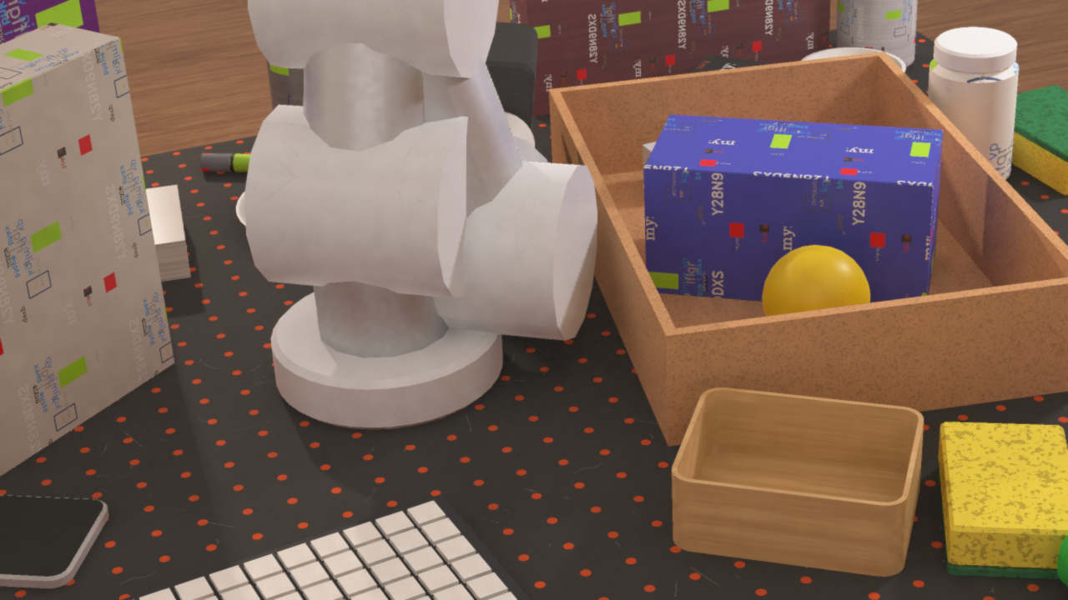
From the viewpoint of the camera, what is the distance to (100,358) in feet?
3.805

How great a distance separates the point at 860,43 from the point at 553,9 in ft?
0.876

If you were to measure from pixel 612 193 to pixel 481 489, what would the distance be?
1.270ft

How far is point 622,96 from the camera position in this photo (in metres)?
1.404

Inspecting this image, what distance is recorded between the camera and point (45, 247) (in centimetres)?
109.9

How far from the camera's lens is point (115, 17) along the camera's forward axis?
11.813 ft

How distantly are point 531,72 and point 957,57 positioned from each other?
0.315m

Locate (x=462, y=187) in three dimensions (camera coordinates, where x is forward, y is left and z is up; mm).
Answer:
(1113, 42, 67)

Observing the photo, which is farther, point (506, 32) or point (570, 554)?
point (506, 32)

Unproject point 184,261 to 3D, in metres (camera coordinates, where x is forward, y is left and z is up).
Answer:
(1.318, 0.245, 0.027)

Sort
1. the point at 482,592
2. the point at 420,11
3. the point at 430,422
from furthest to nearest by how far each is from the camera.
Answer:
1. the point at 430,422
2. the point at 420,11
3. the point at 482,592

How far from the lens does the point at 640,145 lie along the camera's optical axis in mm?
1425

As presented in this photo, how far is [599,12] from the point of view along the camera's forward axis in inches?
59.73

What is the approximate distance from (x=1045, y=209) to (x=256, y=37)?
1.948ft

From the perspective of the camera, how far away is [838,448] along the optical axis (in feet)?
3.503

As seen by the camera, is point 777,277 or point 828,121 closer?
point 777,277

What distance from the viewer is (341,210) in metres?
1.087
